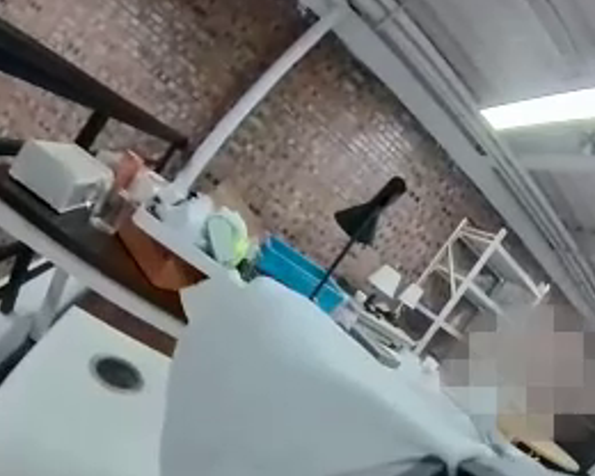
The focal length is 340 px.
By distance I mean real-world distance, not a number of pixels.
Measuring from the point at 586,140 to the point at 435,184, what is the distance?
1.60 meters

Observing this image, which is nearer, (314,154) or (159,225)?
(159,225)

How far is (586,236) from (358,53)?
319.6cm

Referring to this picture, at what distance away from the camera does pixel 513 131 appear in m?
2.69

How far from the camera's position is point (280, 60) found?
266.8 centimetres

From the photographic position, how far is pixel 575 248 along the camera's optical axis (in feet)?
9.36

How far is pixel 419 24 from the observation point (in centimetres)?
272.0

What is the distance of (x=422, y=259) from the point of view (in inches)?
126.41

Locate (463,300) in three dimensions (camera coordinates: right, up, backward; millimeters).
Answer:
(1726, -658, -3343)

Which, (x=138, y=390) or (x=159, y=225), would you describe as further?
(x=159, y=225)

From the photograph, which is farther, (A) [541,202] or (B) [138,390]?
(A) [541,202]

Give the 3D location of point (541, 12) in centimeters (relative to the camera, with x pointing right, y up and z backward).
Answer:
(137.3, 153.2, -167.1)

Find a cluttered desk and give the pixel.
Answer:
(145,227)

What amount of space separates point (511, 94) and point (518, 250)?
179.5 centimetres

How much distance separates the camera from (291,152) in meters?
2.92

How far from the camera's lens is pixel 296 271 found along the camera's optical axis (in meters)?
1.10

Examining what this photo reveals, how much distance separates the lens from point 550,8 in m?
1.59

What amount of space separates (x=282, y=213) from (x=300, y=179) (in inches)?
12.43
